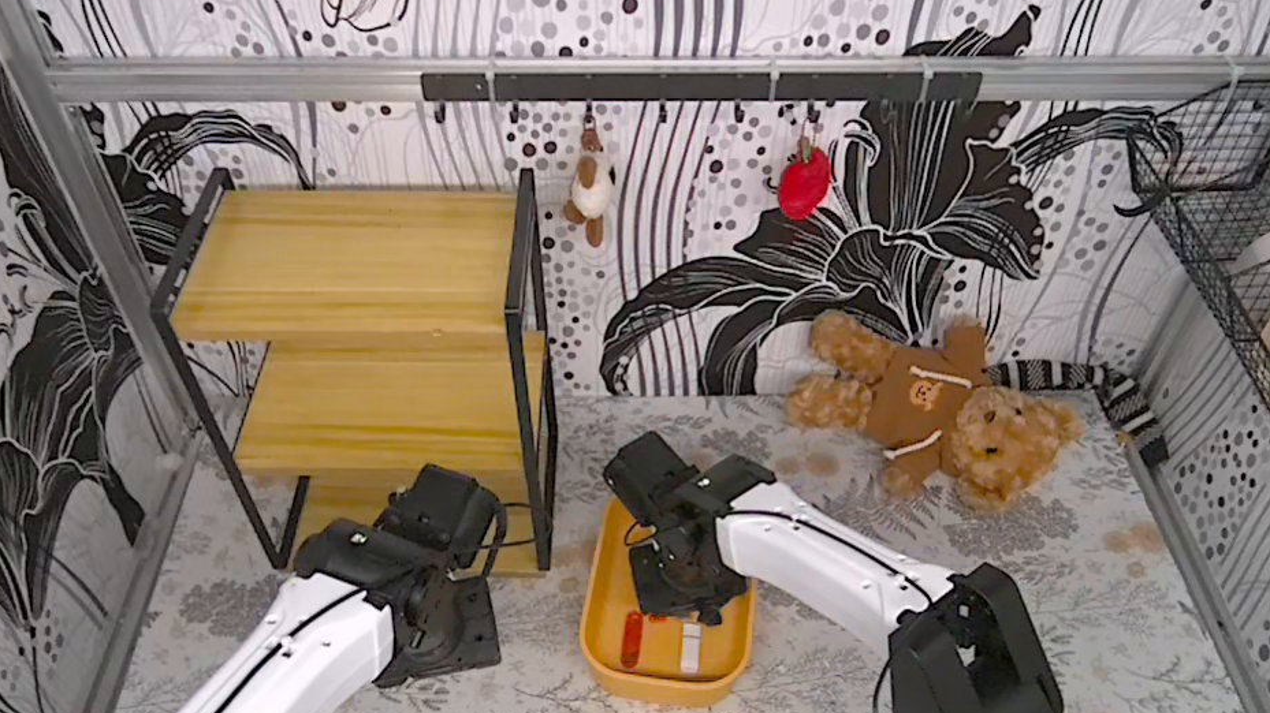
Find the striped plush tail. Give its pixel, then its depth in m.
(1127, 403), 1.227 m
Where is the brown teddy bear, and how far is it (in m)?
(933, 409), 1.117 m
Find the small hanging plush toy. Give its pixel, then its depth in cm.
(588, 201), 96.0 cm
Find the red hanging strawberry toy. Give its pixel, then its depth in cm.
(803, 183), 96.1 cm
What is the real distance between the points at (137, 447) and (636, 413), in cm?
59.1
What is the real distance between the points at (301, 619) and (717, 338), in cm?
77.8
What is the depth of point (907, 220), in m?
1.100
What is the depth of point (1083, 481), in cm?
115.7
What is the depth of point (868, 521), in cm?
112.1
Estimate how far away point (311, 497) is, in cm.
113.4
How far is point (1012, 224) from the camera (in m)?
1.099
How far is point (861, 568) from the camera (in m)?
0.656
